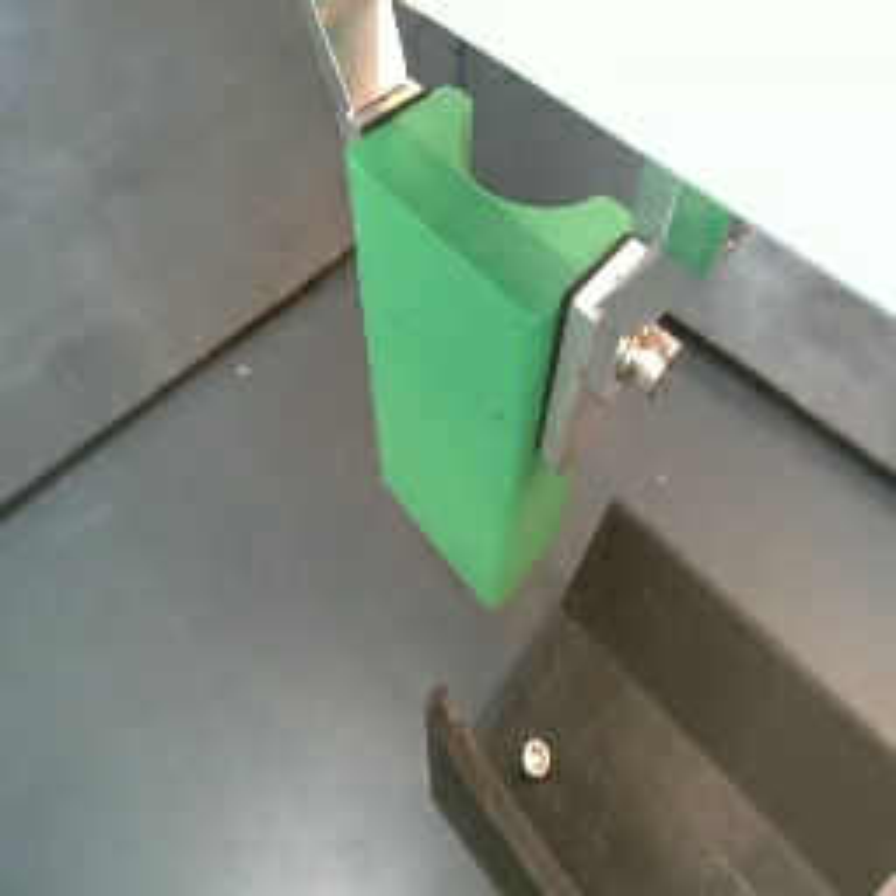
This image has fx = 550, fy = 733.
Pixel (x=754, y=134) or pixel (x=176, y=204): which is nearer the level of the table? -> Pixel (x=176, y=204).
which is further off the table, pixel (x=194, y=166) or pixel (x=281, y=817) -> Pixel (x=194, y=166).
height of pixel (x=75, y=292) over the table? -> 4.5 cm.
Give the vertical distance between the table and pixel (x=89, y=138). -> 8.0 cm.
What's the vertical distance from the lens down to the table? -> 21.7 cm.
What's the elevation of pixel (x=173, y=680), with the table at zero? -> 0.0 cm.
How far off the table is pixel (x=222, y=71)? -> 8.0 cm.
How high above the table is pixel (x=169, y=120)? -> 7.4 cm.
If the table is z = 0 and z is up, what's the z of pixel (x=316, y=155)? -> 4.2 cm.
